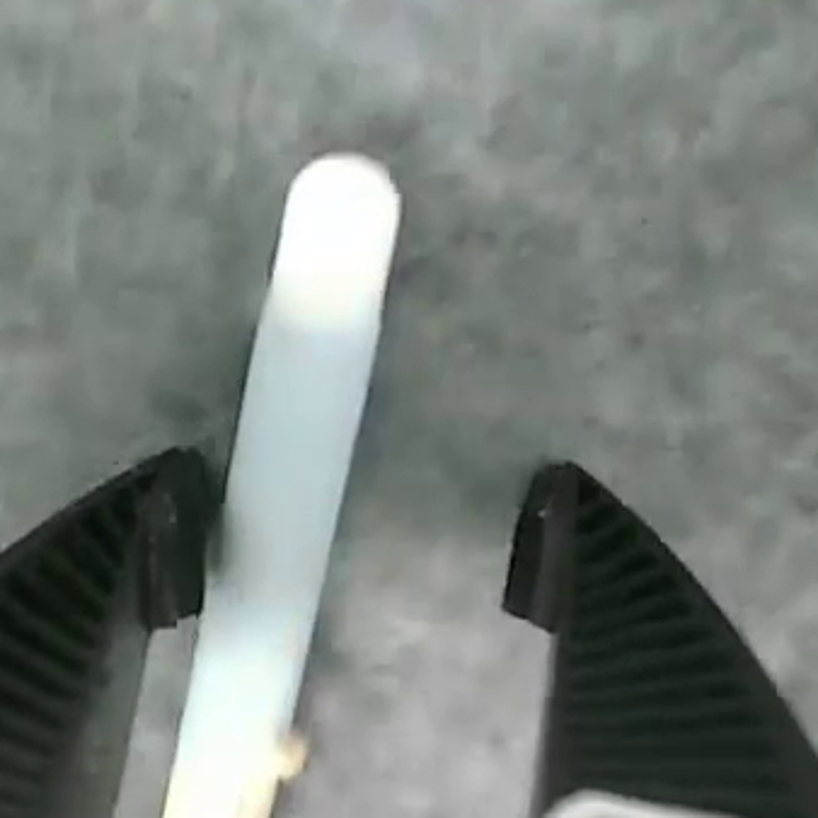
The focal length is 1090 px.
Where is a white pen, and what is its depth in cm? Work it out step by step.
Position in the image: (313, 383)
Opposite edges: (221, 516), (333, 536)
Size in pixels = √((333 − 221)² + (536 − 516)²) = 114 px
Real size ≈ 1.3 cm
Distance = focal length × real size / size in pixels = 1090 × 1.3 / 114 = 12.4 cm
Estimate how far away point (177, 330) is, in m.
0.124
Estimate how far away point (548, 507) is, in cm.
11.4
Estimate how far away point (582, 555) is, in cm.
10.8
